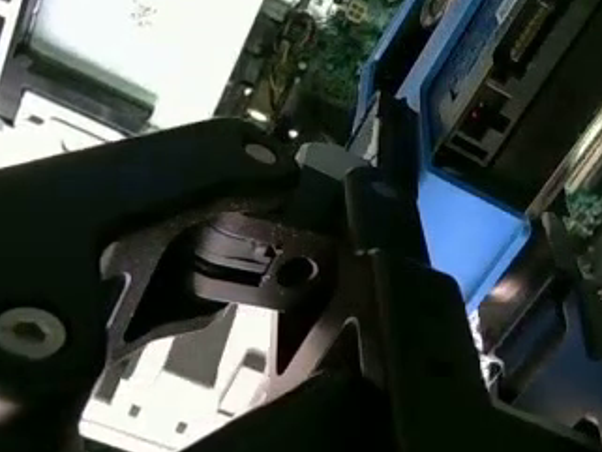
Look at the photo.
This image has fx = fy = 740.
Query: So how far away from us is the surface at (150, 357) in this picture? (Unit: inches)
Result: Maybe 23.6 in.
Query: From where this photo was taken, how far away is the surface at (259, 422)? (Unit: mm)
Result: Looks like 75 mm.
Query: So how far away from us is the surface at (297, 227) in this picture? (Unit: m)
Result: Approximately 0.106 m.
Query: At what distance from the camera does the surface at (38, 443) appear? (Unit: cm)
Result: Roughly 6.9 cm from the viewpoint.
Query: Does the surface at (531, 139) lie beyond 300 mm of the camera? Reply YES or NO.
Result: NO
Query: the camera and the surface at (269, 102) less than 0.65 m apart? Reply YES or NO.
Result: YES
